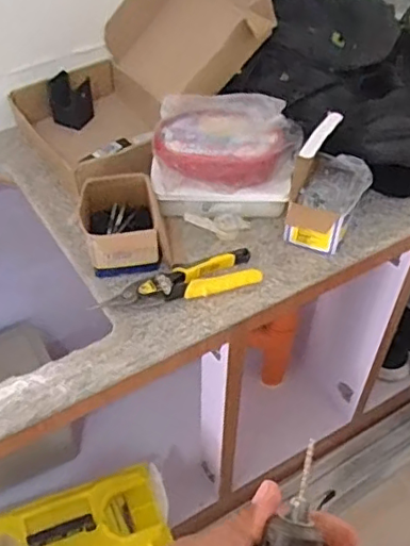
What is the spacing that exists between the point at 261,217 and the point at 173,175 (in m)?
0.151

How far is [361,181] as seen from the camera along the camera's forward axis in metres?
0.913

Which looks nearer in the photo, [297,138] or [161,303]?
[161,303]

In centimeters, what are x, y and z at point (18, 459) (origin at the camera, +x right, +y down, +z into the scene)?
(-43.6, 43.5, 140.8)

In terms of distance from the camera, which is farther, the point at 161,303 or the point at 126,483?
the point at 126,483

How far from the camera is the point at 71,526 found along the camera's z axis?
1150 mm

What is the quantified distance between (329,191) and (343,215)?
7.2 centimetres

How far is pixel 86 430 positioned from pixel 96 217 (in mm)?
719

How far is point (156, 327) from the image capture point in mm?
827

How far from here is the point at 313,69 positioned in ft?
3.232

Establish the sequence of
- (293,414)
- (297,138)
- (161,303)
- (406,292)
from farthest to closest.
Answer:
1. (293,414)
2. (406,292)
3. (297,138)
4. (161,303)

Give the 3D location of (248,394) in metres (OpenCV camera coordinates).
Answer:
(0.118, 0.327, 1.666)

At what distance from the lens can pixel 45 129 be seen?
3.599ft

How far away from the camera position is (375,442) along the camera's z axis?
64.75 inches

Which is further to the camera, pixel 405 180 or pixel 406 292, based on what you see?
pixel 406 292

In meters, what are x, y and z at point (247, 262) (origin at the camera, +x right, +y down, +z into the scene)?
(0.061, -0.015, 0.897)

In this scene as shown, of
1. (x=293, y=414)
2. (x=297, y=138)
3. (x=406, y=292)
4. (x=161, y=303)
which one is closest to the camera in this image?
(x=161, y=303)

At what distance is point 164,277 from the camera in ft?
2.797

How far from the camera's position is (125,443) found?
1471 millimetres

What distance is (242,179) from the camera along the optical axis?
2.983 ft

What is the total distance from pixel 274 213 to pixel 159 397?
27.32 inches

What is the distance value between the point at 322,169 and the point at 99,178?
0.329 m

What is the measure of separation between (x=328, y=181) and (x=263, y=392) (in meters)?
0.838
